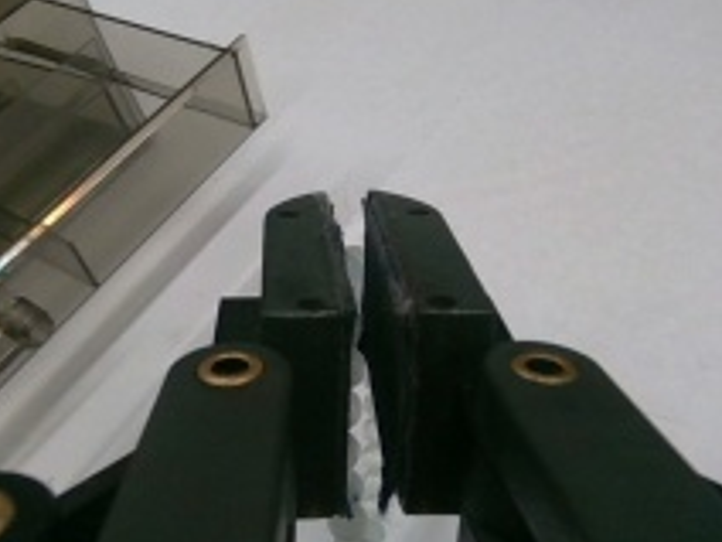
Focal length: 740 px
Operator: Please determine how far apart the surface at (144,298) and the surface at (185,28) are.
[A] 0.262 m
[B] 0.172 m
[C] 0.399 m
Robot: [B]
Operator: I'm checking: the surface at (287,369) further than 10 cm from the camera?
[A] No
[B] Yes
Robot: [A]
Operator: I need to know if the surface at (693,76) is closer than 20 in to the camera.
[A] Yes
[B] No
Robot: [A]
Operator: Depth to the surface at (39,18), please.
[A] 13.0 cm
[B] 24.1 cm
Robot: [B]
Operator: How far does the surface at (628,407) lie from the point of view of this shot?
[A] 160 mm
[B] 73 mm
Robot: [B]
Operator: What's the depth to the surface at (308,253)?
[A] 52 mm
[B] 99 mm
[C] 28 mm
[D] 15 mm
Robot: [B]
